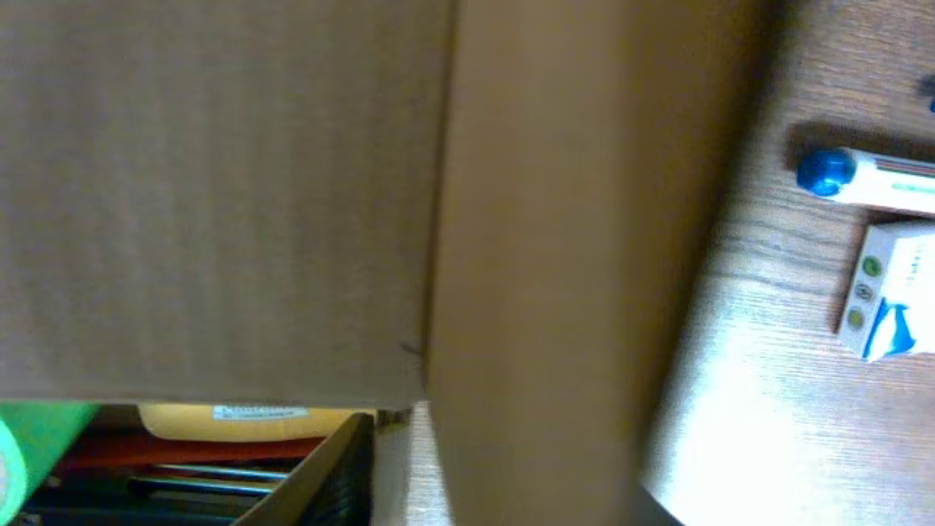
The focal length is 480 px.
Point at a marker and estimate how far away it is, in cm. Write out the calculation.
Location: (849, 176)
Edge pixels: (864, 204), (871, 153)
Size in pixels = sqrt((871 - 864)**2 + (204 - 153)**2) = 51 px
Physical size ~ 1.6 cm
Depth = focal length * physical size / size in pixels = 480 * 1.6 / 51 = 15.1 cm
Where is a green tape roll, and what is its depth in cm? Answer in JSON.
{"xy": [40, 425], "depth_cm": 12.4}
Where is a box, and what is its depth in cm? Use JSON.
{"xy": [887, 313], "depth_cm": 16.9}
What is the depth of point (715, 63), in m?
0.137
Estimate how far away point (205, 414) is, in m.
0.159
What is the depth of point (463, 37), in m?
0.125
